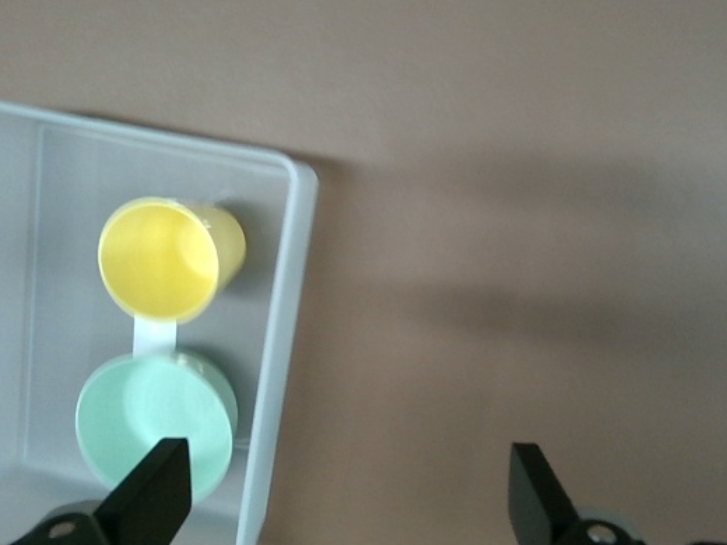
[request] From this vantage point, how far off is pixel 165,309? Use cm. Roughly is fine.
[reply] Somewhere near 35 centimetres.
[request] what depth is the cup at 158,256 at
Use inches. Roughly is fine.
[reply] I'd say 15 inches.
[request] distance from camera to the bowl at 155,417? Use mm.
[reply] It's 442 millimetres away.
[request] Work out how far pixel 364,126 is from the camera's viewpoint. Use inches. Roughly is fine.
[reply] About 15 inches.
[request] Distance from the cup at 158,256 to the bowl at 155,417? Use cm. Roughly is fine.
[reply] Just about 14 centimetres.
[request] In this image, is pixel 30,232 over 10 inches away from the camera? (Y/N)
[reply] Y.
